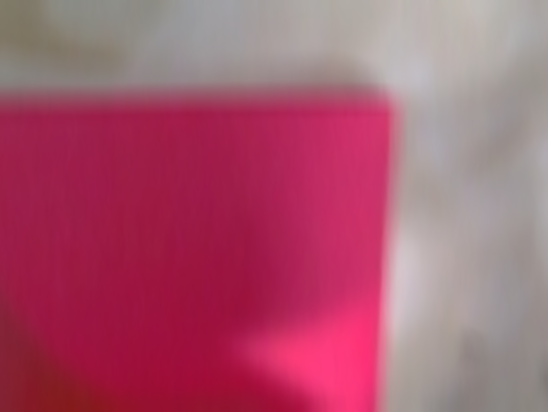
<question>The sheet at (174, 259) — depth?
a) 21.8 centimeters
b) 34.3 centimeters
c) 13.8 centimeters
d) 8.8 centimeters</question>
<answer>d)</answer>
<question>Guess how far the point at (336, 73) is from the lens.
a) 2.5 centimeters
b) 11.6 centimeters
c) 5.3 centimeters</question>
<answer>b)</answer>
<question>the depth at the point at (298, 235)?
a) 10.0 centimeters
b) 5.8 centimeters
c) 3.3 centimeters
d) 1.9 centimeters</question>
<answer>a)</answer>
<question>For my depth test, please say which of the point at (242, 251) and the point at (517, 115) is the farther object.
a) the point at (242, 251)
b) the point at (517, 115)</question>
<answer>b)</answer>
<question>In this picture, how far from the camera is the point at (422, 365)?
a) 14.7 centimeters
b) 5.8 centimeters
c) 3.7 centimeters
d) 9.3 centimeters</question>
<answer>a)</answer>
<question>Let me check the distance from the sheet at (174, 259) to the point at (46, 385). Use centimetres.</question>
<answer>2.0 centimeters</answer>
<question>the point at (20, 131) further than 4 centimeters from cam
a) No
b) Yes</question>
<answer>b)</answer>
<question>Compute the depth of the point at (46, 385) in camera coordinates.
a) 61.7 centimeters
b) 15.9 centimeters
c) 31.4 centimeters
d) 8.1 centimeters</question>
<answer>d)</answer>
